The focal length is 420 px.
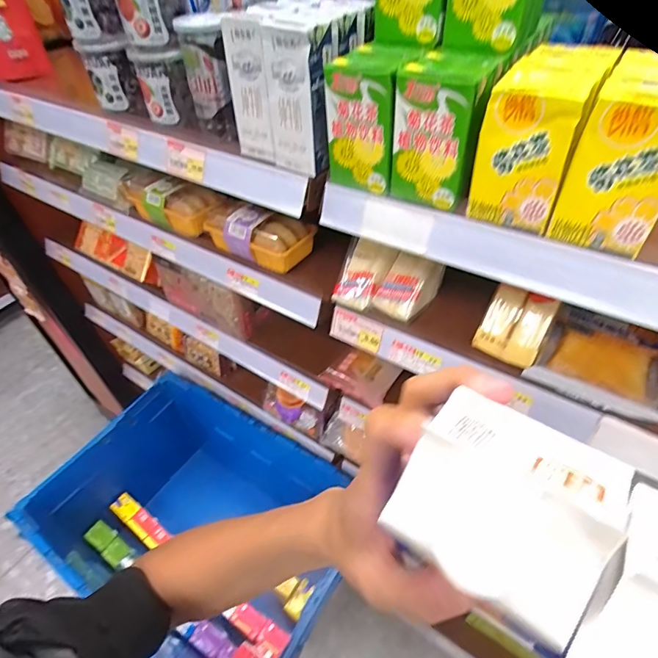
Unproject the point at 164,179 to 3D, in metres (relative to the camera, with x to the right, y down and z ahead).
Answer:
(-0.276, -0.250, 0.708)

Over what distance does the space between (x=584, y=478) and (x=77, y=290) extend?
140.2cm

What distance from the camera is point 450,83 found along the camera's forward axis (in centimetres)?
31.2

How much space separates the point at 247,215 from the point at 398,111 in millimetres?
319

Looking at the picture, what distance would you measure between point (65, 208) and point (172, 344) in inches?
15.65

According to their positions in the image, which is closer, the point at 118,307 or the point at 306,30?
the point at 306,30

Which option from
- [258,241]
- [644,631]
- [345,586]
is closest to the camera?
[644,631]

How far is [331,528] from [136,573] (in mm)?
215

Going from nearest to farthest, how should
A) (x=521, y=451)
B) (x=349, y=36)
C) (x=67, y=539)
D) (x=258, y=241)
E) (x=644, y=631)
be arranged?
(x=644, y=631)
(x=521, y=451)
(x=349, y=36)
(x=258, y=241)
(x=67, y=539)

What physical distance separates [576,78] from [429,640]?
1493 mm

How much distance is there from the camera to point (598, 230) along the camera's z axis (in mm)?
314

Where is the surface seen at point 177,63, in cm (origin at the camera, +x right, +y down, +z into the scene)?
(-18.3, -32.0, 51.0)

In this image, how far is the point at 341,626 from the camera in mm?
1327

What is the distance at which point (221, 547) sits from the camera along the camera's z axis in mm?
324

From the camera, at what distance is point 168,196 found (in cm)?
66.8

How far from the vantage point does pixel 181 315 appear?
0.862 m

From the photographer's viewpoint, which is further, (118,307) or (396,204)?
(118,307)

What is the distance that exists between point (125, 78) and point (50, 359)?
6.834ft

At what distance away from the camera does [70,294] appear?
1.302 meters

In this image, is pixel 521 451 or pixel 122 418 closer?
pixel 521 451

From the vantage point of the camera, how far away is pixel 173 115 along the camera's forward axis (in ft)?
1.817

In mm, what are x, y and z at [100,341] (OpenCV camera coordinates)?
(-786, 42, 1457)

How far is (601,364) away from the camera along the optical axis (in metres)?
0.438
